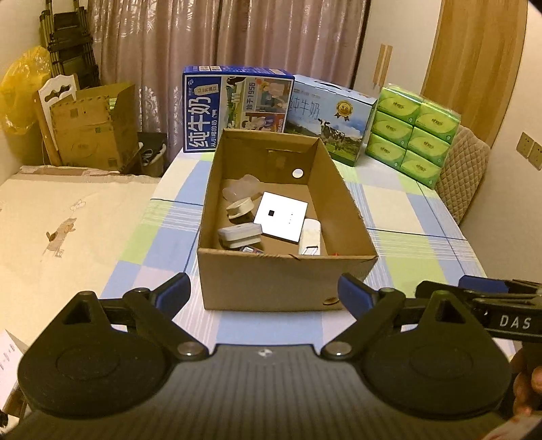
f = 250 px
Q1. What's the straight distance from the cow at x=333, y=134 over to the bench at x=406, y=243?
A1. It comes to 368 millimeters.

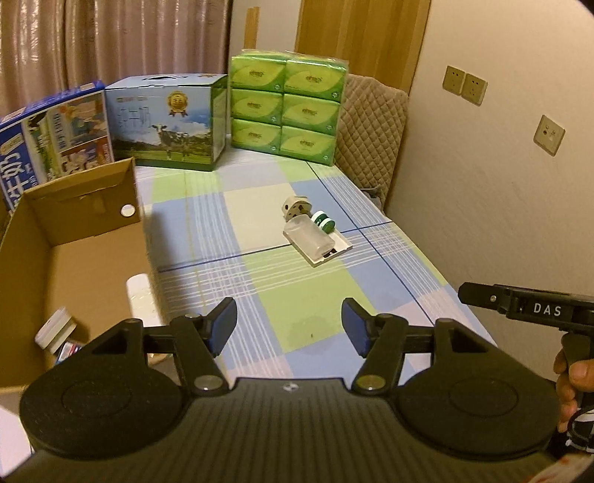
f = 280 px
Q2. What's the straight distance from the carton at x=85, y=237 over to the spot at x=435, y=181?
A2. It comes to 1065 millimeters.

